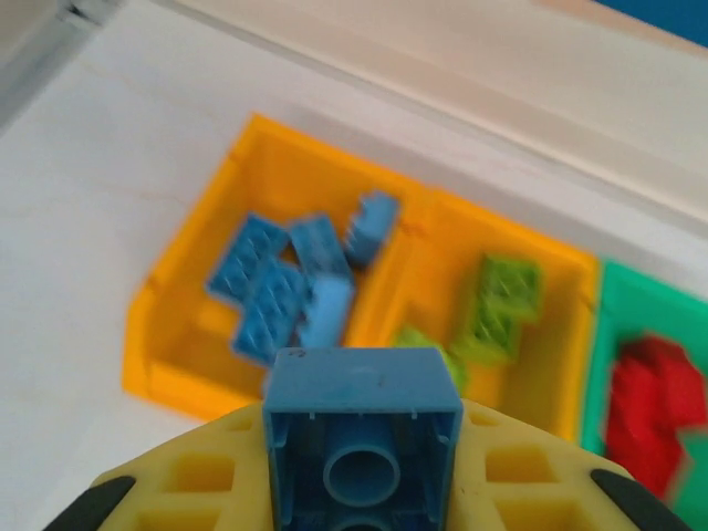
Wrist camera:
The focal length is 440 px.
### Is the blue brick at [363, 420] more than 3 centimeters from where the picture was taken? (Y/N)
Y.

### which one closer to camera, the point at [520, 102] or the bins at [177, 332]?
The bins at [177, 332].

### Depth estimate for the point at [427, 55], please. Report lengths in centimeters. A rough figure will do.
38 centimeters.

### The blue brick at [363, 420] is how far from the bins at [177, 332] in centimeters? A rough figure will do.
24 centimeters.

